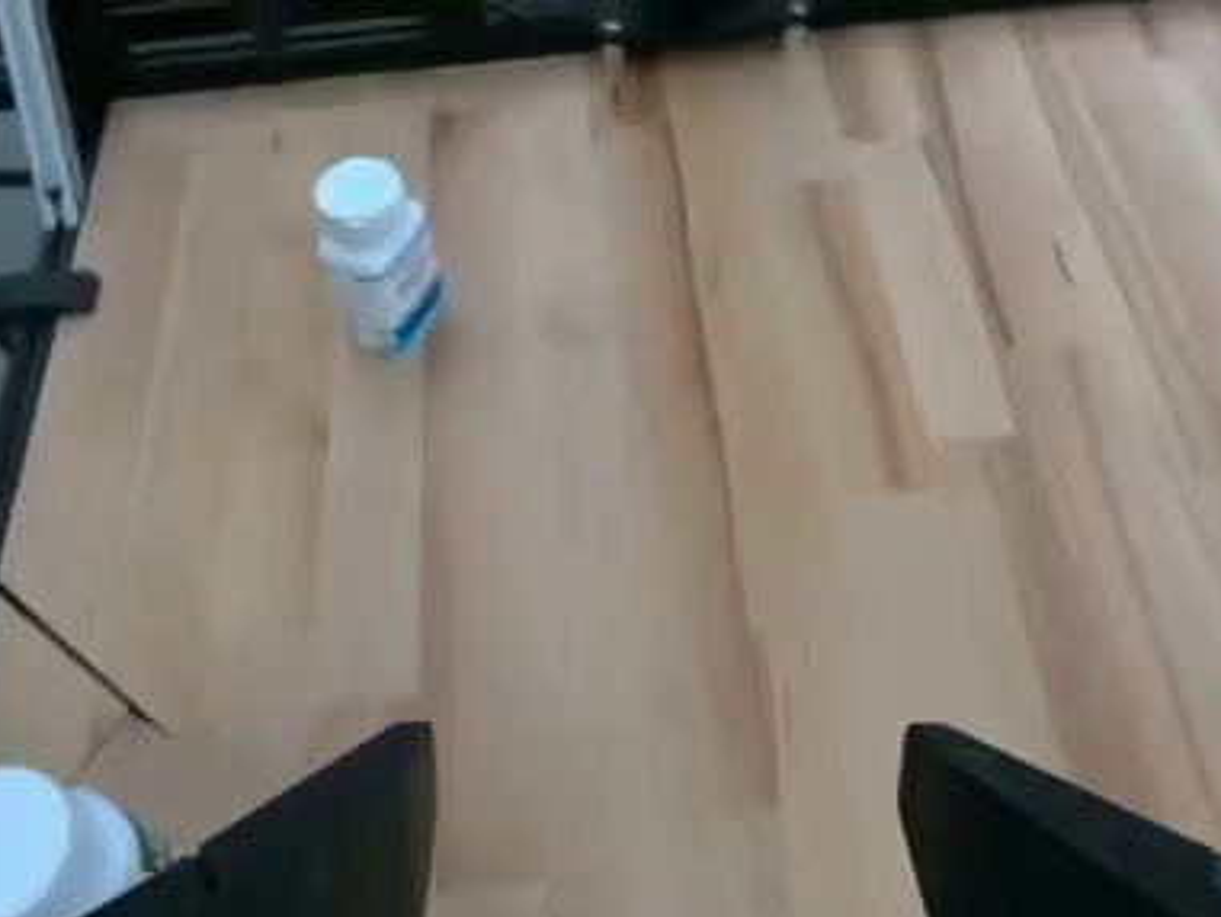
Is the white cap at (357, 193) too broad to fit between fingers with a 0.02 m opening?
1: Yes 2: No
1
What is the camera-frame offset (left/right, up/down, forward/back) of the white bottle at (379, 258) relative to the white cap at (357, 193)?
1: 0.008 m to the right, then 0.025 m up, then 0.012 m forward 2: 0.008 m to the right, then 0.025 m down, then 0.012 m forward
2
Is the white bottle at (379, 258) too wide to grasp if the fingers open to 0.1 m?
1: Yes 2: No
2
